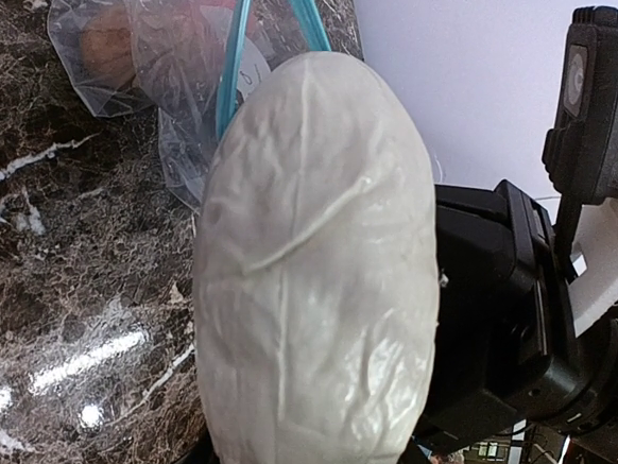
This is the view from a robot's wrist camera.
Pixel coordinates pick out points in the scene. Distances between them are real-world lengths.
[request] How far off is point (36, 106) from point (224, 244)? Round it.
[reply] 18 centimeters.
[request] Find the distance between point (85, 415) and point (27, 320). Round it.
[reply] 7 centimeters.
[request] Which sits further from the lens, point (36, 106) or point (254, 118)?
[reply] Point (36, 106).
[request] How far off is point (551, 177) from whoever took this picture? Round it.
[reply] 9 centimeters.
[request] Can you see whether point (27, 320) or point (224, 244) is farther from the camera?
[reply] Point (27, 320).
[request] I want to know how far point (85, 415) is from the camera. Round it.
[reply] 17 centimeters.
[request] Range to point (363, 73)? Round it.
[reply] 7 centimeters.
